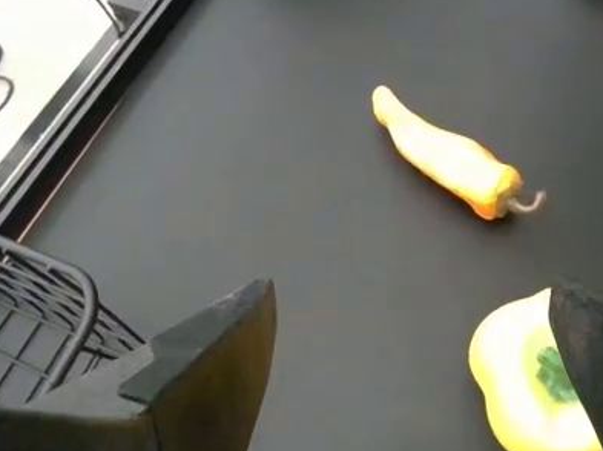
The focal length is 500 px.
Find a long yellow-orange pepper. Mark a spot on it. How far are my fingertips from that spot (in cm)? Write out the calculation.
Where the fingertips would meet: pixel (412, 309), depth: about 11.0 cm
Long yellow-orange pepper: pixel (447, 172), depth: about 30.9 cm
Forward = object depth - fingertip depth = 30.9 - 11.0 = 19.9 cm
Right of the fingertips: about 4.0 cm
Down from the fingertips: about -5.0 cm
Straight-line distance = sqrt(forward^2 + right^2 + down^2) = sqrt(19.9^2 + 4.0^2 + (-5.0)^2) = 20.9 cm
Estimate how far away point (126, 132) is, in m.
0.40
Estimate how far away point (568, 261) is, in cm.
30.1
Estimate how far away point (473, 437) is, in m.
0.26
